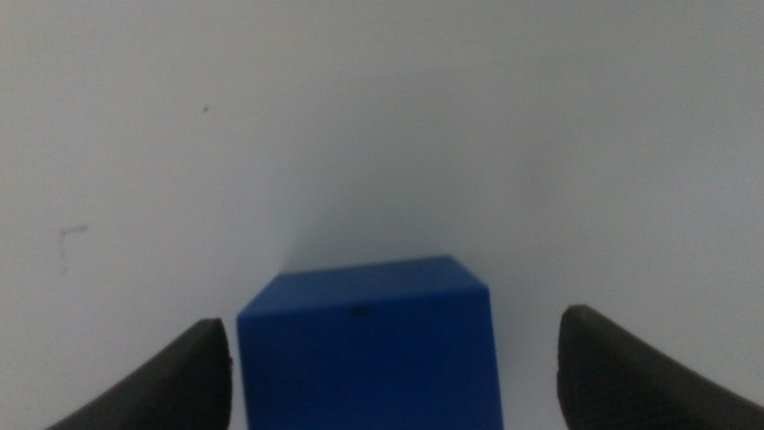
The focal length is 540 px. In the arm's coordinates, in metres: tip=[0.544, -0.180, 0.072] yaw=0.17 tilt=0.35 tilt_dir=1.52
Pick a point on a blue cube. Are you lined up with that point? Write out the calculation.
Blue cube: pixel (367, 344)
Spot straight below the gripper: (399, 354)
Offset right in the image ≈ -0.007 m
Offset up in the image ≈ 0.002 m
Image right, in the arm's axes = (cos(yaw), sin(yaw)) = (cos(0.17), sin(0.17)) = (0.986, 0.169)
Image up, in the arm's axes = (-sin(yaw), cos(yaw)) = (-0.169, 0.986)
Move = offset right * image right + offset up * image up = -0.007 * (0.986, 0.169) + 0.002 * (-0.169, 0.986) = (-0.007, 0.001) m
New position = tip + move = (0.544, -0.180) + (-0.007, 0.001) = (0.537, -0.179) m
Distance to move = sqrt((-0.007)^2 + 0.001^2) = 0.007 m
Lined up (within 0.02 m)? 0.007 < 0.02, so yes
